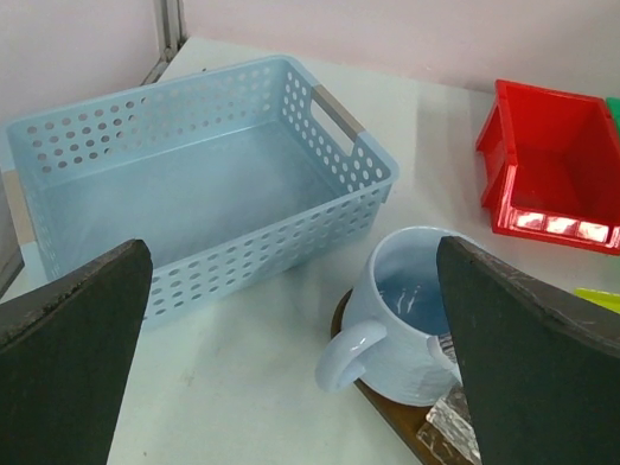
fingertips to the light blue ceramic mug, forward component along the gripper's axis only? -> 0.047m
How far would the fingers have to move in a straight line to touch the light blue perforated plastic basket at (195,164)? -> 0.409m
How far left/right must the TCP travel to sit in line with the light blue ceramic mug? -> right 0.056m
